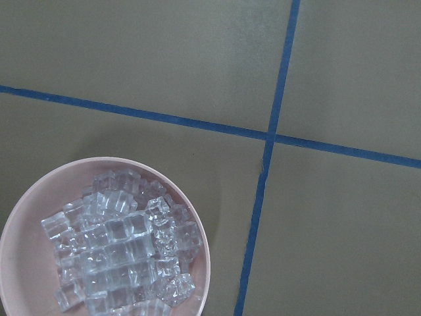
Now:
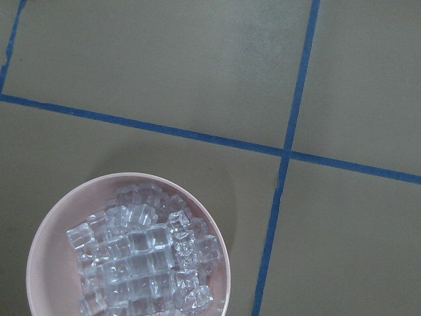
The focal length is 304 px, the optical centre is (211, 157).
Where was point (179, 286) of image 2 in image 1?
[160, 275]
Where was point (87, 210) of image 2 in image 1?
[63, 198]
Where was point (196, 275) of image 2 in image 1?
[177, 263]
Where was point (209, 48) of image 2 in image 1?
[190, 28]
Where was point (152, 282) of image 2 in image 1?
[131, 271]
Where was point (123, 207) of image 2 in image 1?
[99, 194]
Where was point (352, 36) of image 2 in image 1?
[338, 14]
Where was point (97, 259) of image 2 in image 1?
[74, 249]
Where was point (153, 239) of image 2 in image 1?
[132, 227]
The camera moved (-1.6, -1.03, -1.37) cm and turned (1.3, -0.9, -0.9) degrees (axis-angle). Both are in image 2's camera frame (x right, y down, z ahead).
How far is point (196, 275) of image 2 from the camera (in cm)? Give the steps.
Match in image 1: (177, 263)
Lens distortion: small
Without the rotation = (177, 263) rotated by (-1.3, 0.9, 0.9) degrees = (180, 270)
Shift in x = 180 - 196 = -16 px
Pixels from centre = 180 - 211 = -31 px
Depth = (focal length * move right - pixels from centre * move ahead) / shift = (304 * (-1.6) - (-31) * (-1.37)) / (-16) = (-486.4 - 42.47) / (-16) = -528.87 / (-16) = 33.1 cm
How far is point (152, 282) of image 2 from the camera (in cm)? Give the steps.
Match in image 1: (131, 271)
Lens distortion: small
Without the rotation = (131, 271) rotated by (-1.3, 0.9, 0.9) degrees = (134, 277)
Shift in x = 134 - 152 = -18 px
Pixels from centre = 134 - 211 = -77 px
Depth = (focal length * move right - pixels from centre * move ahead) / shift = (304 * (-1.6) - (-77) * (-1.37)) / (-18) = (-486.4 - 105.49) / (-18) = -591.89 / (-18) = 32.9 cm
